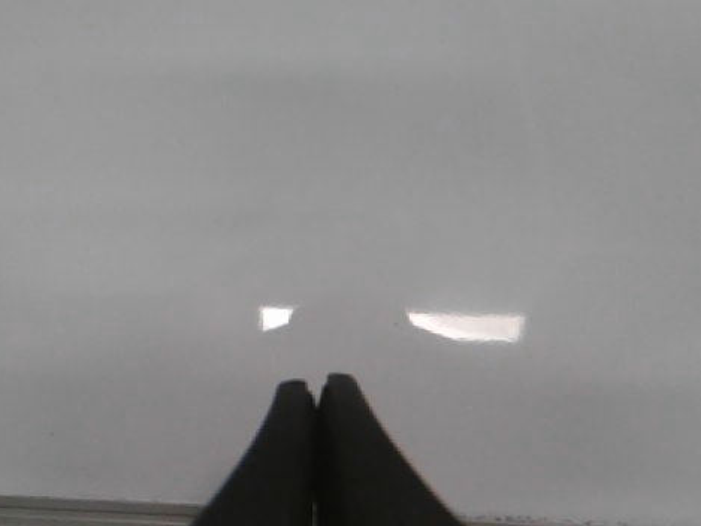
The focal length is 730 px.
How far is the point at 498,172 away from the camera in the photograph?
0.198 m

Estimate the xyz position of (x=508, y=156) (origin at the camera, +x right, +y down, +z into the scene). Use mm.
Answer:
(42, -28, 197)

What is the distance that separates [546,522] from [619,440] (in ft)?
0.099

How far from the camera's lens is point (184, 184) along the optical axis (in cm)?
19.9

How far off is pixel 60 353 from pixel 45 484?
0.111 ft

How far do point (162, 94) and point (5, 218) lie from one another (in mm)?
55

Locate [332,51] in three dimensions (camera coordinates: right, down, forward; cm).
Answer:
(-0.5, -5.8, 20.0)

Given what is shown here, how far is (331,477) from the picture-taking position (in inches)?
3.46

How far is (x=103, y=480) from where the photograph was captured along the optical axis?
0.192m

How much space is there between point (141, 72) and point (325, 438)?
0.460 ft

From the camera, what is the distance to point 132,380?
199 mm

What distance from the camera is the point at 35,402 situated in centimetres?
19.8

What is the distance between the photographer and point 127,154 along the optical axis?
0.198 metres

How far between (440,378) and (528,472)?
32 millimetres

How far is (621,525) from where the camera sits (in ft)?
0.625

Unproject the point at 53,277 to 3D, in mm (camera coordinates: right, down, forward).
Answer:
(-82, 4, 201)

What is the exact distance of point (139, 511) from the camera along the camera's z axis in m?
0.187

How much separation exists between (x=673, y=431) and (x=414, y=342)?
0.070m
